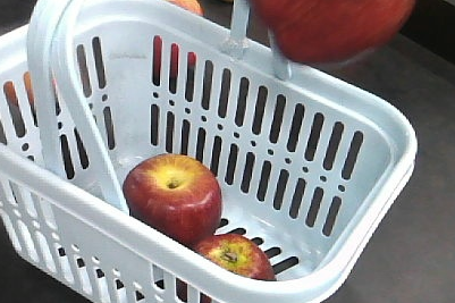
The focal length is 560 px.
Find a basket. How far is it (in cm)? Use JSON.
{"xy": [138, 77], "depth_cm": 46.3}
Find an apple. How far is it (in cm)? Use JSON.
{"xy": [171, 191], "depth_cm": 40.9}
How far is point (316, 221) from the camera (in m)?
0.455
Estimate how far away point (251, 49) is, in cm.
41.0
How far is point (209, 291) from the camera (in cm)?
27.2
